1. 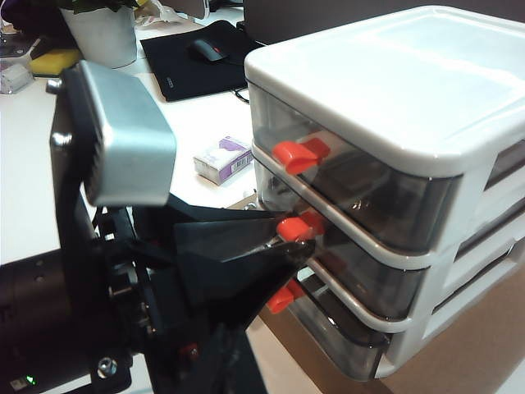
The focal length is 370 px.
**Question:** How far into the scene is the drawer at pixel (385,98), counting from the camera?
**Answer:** approximately 6.5 inches

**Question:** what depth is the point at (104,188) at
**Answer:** approximately 4.2 inches

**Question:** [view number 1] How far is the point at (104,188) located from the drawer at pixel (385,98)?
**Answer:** approximately 4.8 inches

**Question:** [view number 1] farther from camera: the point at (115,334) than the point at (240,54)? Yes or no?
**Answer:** no

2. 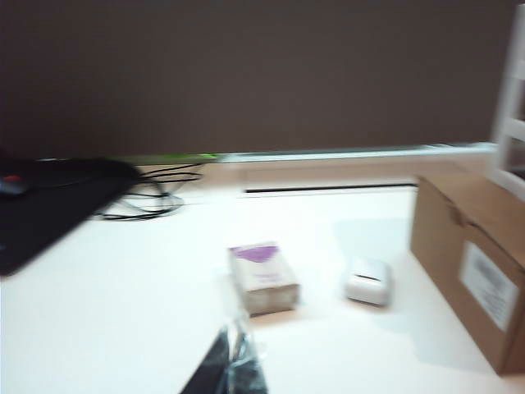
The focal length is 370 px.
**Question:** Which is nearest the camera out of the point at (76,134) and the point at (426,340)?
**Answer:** the point at (426,340)

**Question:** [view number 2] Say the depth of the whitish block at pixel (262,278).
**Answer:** approximately 13.2 inches

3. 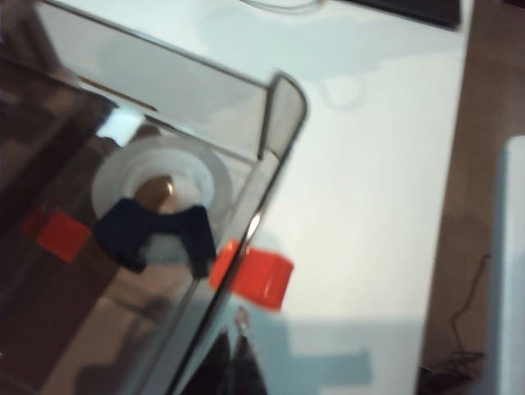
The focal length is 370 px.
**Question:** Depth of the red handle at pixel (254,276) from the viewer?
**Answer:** approximately 4.7 inches

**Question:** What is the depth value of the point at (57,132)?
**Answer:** approximately 6.6 inches

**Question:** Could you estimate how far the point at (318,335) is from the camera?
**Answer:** approximately 10.5 inches

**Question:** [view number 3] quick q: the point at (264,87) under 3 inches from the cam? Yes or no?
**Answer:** no

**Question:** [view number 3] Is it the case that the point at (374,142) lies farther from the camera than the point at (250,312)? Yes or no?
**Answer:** yes

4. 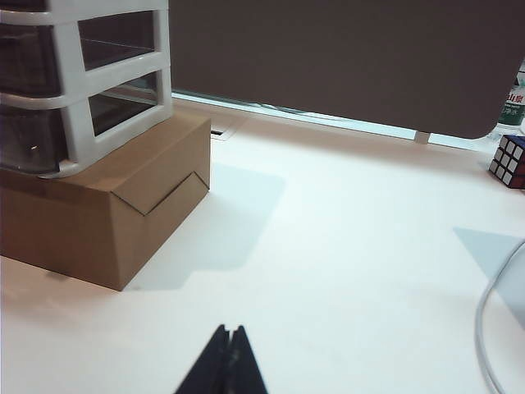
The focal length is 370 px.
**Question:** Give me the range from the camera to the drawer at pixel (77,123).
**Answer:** approximately 10.0 inches

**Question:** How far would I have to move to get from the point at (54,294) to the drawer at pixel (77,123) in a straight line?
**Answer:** approximately 5.3 inches

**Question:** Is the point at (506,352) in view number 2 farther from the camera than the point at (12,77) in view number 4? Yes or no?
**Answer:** yes

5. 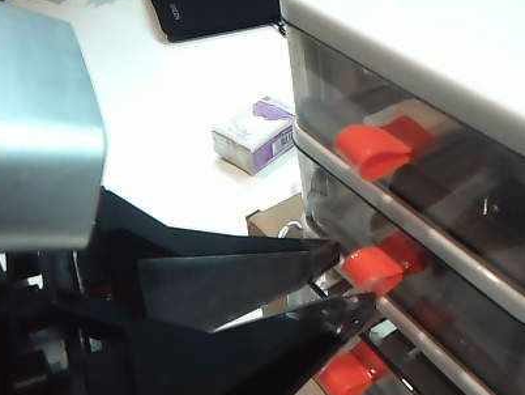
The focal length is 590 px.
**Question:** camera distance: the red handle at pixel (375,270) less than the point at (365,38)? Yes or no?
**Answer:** no

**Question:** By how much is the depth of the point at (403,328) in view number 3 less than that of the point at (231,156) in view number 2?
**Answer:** 16.5 inches

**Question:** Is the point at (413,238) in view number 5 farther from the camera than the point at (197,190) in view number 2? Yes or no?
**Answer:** no

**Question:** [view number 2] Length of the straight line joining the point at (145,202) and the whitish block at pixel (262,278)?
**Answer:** approximately 11.1 inches

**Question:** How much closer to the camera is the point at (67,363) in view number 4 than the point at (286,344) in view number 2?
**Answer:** 2.5 inches

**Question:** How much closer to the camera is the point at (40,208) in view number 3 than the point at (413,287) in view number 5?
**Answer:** 1.4 inches

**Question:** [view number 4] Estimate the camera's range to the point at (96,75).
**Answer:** approximately 10.3 inches

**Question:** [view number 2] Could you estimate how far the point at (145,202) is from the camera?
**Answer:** approximately 21.5 inches

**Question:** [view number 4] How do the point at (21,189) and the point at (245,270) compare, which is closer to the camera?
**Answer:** the point at (21,189)

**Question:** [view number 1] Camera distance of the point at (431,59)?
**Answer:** approximately 7.7 inches

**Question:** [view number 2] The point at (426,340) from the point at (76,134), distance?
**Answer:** approximately 24.7 inches

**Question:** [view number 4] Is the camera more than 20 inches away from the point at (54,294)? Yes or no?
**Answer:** no

